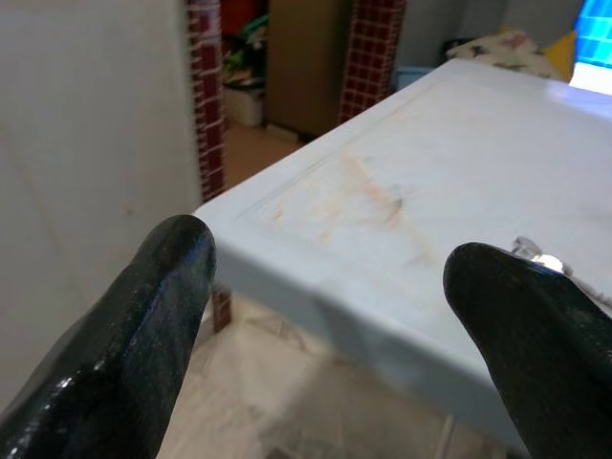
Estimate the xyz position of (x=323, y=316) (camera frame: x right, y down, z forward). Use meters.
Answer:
(0.010, 0.053, 0.238)

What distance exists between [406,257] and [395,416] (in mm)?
772

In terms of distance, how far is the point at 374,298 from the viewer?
0.24 metres

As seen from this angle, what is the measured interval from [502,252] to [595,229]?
1.019ft

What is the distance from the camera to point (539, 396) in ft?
0.23

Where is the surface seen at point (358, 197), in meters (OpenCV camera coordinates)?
(0.043, -0.027, 0.334)

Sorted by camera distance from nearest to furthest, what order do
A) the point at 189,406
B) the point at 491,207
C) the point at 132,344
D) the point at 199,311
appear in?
1. the point at 132,344
2. the point at 199,311
3. the point at 491,207
4. the point at 189,406

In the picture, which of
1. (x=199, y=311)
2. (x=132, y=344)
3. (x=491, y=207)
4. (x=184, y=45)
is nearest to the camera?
(x=132, y=344)

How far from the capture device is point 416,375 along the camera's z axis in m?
0.21

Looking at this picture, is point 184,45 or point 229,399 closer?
point 184,45

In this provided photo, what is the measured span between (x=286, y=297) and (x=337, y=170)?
16.1cm

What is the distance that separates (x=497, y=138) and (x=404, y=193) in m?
0.22

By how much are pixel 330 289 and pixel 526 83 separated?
84.6 centimetres

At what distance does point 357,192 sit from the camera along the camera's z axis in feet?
1.11

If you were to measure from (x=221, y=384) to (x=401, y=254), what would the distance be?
0.80m

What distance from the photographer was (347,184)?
351 millimetres

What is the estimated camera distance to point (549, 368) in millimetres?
67

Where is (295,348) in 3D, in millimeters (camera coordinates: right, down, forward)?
(-32, 315, 1033)

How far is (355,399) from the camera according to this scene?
3.063 ft

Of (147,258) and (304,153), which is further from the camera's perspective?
(304,153)

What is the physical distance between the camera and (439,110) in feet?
1.79

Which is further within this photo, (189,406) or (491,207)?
(189,406)

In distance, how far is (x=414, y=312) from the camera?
234mm
